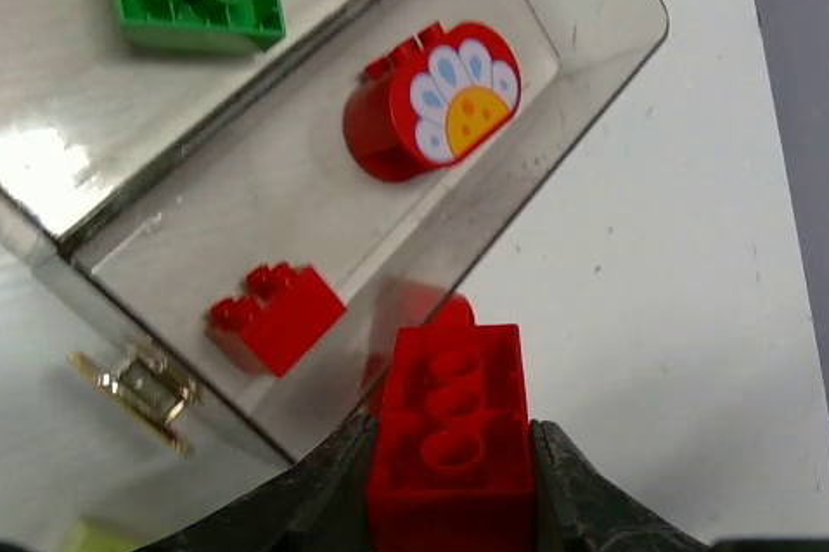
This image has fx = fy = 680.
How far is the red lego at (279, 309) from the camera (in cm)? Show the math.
Real size ~ 3.8 cm
Edges: (232, 357), (316, 273)
Apparent size = sqrt((316 - 232)**2 + (357 - 273)**2) = 119 px
Depth = focal length * real size / apparent size = 680 * 3.8 / 119 = 21.7 cm
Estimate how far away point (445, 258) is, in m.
0.238
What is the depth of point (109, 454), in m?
0.207
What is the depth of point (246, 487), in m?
0.234
